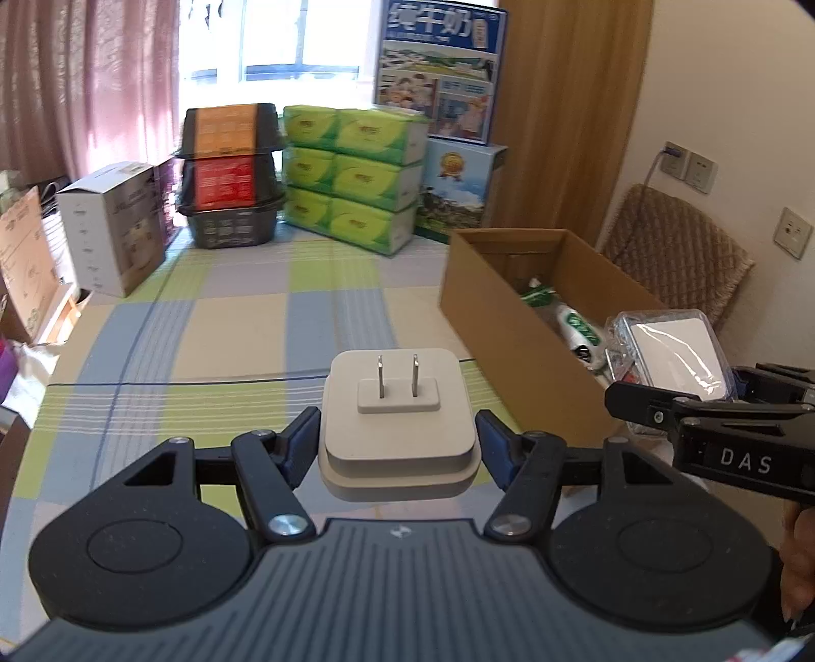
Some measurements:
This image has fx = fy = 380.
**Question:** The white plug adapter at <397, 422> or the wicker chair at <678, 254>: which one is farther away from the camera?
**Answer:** I think the wicker chair.

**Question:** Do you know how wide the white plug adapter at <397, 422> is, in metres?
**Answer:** Somewhere near 0.053 m.

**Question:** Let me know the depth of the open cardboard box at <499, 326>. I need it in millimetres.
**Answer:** Estimated at 413 mm.

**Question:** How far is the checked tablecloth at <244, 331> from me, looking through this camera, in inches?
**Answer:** The camera is 18.8 in from the checked tablecloth at <244, 331>.

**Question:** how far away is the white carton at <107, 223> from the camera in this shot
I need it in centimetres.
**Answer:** It's about 41.1 cm away.

